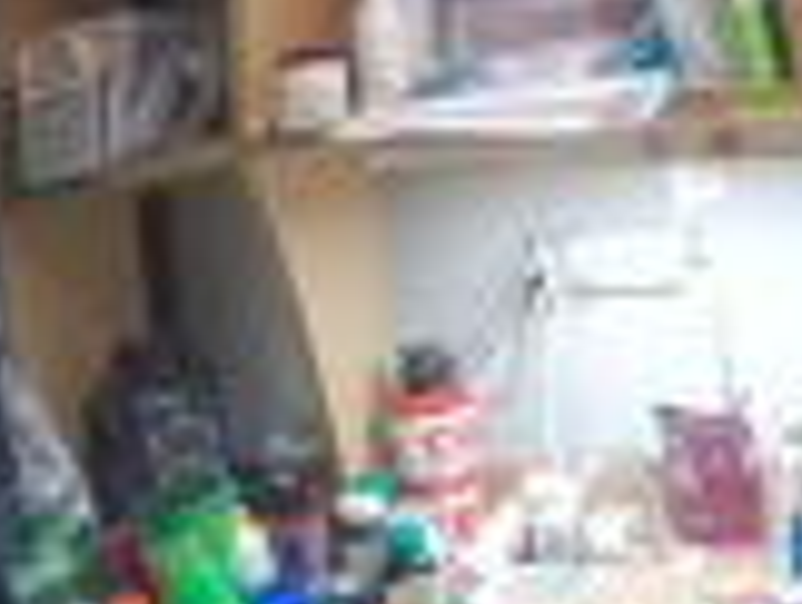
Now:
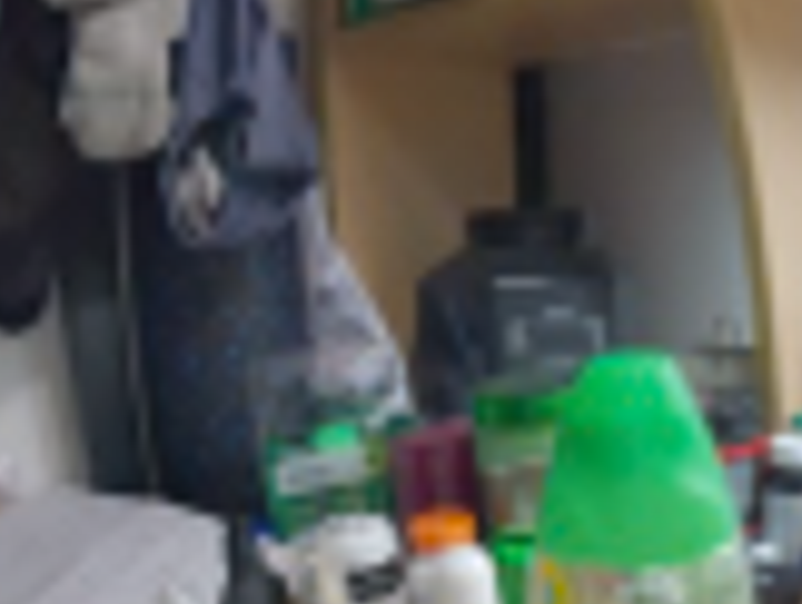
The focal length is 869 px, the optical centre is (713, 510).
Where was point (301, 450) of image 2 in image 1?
[26, 561]
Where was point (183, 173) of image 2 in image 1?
out of view
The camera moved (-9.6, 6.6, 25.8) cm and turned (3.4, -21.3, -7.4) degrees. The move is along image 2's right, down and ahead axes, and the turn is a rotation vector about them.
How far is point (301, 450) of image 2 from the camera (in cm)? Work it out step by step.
Same point in image 1: (26, 561)
Lens distortion: too large to triangulate
Depth ≈ 55.9 cm
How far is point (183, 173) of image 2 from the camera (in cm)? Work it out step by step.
Same point in image 1: out of view, so can't triangulate
Depth ≈ 47.0 cm
